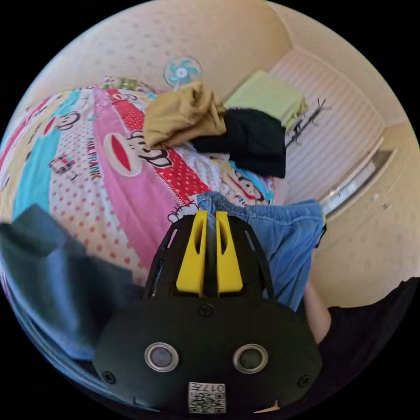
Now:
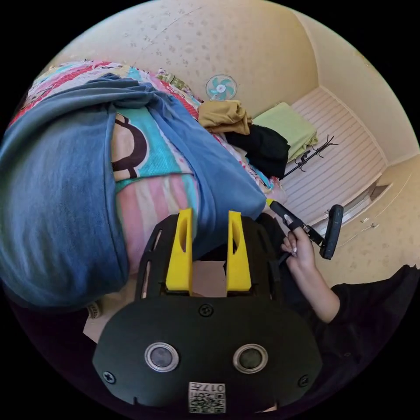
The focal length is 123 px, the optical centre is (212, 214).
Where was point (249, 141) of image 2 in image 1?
[228, 142]
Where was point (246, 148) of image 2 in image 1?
[228, 151]
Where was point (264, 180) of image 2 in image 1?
[260, 188]
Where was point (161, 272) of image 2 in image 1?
on the gripper
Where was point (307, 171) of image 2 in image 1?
[303, 143]
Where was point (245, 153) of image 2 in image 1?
[227, 157]
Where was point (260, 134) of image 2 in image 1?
[243, 125]
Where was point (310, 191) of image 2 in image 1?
[311, 164]
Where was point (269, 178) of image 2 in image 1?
[266, 180]
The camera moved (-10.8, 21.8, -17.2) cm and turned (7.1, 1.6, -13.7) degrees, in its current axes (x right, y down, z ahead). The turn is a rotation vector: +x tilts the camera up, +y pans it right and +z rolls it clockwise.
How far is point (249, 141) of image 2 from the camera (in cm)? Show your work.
Same point in image 1: (228, 142)
Lens distortion: too large to triangulate
Estimated depth ≈ 64.5 cm
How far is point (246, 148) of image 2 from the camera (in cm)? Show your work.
Same point in image 1: (228, 151)
Lens distortion: too large to triangulate
Estimated depth ≈ 68.7 cm
